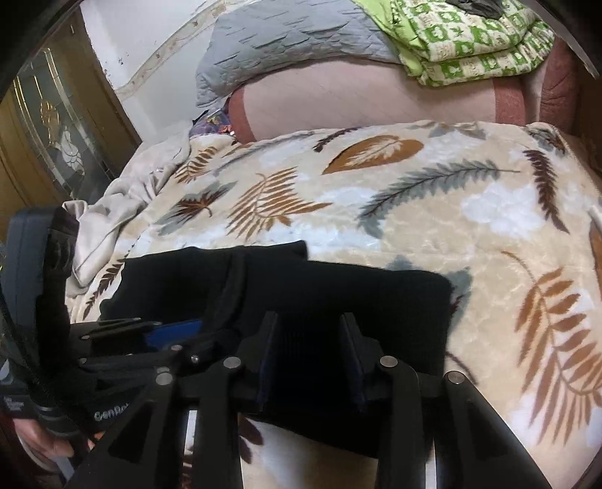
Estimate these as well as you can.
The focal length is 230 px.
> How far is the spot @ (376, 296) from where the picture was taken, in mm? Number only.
139
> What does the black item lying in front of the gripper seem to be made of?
Soft fabric
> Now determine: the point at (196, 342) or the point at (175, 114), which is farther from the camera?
point at (175, 114)
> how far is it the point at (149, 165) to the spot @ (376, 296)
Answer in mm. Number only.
880
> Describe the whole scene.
A black gripper is held over a bed covered with a cream blanket printed with brown and grey leaves, where a folded black cloth item lies. Behind it are a grey quilted item, a pink cushion-like piece and a folded green and white cloth. A pale wall and a brown door or cabinet with a decorated glass panel are at the left.
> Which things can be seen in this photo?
A black gripper, part of a hand, a folded black cloth item, a leaf-patterned blanket, a grey quilted item, a pink cushion-like piece, a green and white cloth, a pale crumpled cloth, and a brown door or cabinet with a glass panel are in view.
